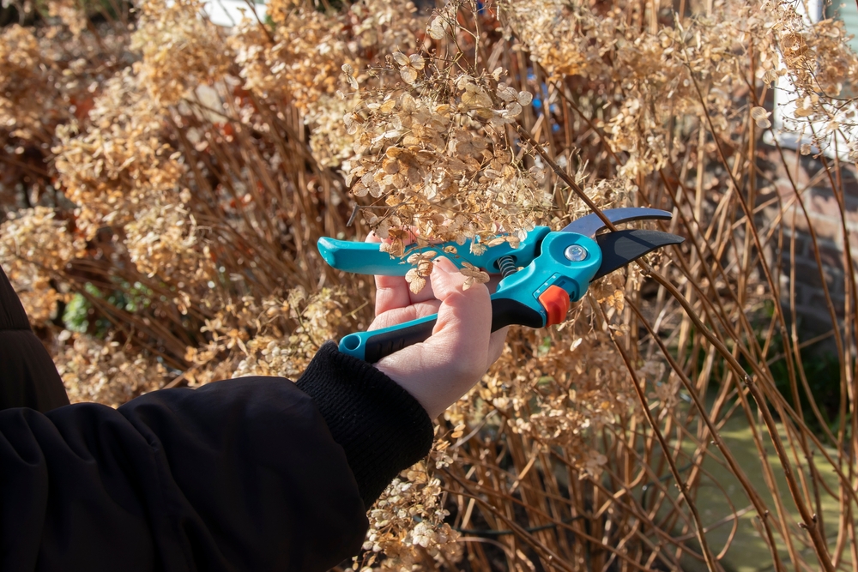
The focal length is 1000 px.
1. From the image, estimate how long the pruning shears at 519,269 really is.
21.8 cm.
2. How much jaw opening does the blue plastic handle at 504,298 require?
2.2 cm.
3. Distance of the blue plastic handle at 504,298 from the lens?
60.6 cm.
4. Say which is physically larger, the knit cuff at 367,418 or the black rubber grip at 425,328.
The black rubber grip.
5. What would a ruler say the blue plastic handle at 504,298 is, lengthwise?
16.4 cm.
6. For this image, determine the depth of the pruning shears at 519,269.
64.6 cm.
